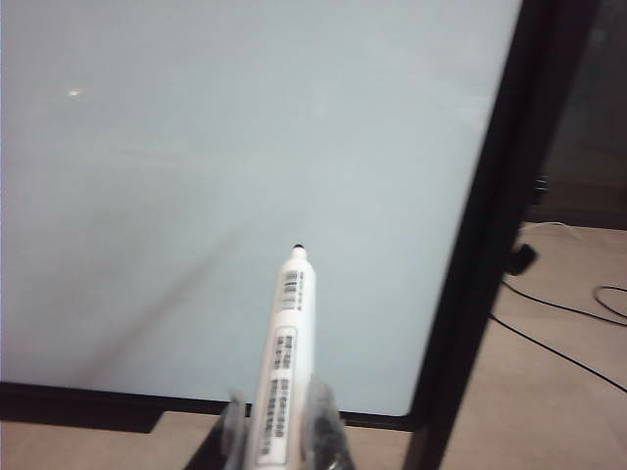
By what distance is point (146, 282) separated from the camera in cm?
32.6

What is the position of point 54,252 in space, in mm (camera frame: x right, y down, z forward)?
(-187, 13, 316)

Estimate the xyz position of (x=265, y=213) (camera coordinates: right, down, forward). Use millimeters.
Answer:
(-36, -13, 303)

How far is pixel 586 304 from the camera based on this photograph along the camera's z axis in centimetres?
180.8

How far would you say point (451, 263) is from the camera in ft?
1.040

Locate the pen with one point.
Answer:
[282,360]

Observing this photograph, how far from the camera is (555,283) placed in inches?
75.77

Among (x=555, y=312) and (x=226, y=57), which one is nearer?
(x=226, y=57)

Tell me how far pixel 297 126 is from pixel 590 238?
2.525m

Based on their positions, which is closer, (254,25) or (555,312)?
(254,25)

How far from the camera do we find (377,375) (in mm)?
363

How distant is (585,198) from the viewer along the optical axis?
232.1 cm

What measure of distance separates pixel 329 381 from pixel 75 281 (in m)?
0.209

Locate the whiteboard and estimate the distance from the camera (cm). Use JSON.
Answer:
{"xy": [225, 175], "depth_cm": 29.1}

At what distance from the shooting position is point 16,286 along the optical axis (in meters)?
0.329

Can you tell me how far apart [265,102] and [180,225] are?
0.104 metres

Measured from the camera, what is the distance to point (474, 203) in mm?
293

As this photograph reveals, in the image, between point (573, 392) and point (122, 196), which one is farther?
point (573, 392)

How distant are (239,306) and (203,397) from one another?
0.097m
